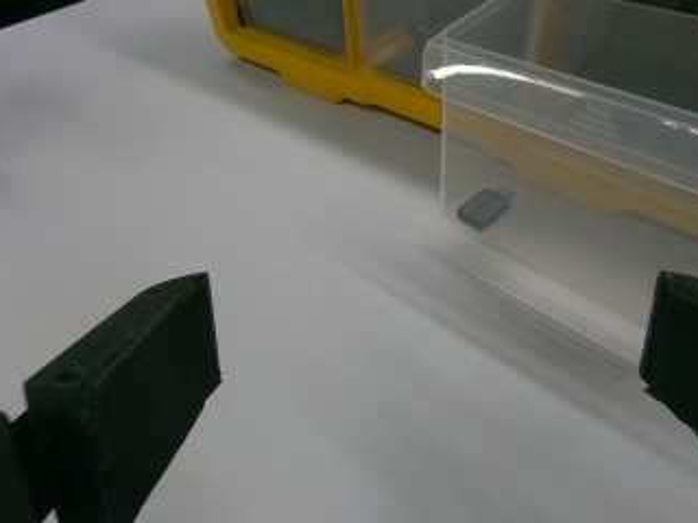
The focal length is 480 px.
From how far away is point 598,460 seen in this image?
0.153 metres

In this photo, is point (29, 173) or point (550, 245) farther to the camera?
point (29, 173)

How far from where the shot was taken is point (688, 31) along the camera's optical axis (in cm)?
16.0

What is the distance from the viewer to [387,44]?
0.279 meters

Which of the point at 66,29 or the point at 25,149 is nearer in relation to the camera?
the point at 25,149

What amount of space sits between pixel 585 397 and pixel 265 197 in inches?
7.32

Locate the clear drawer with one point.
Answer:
[631,205]

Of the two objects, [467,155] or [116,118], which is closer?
[467,155]

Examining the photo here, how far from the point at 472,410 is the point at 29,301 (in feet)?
0.679

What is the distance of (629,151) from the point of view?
11.6cm

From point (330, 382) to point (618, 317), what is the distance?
12.1 centimetres

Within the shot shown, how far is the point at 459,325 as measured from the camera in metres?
0.195

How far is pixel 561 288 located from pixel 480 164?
0.227 feet

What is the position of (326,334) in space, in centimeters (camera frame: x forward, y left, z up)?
(20.0, 0.9, -3.1)

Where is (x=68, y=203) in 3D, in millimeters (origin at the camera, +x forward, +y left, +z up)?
(280, 158, 33)

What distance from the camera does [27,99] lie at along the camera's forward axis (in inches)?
14.63

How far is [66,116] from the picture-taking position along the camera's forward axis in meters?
0.348

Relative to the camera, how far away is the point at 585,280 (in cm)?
20.2
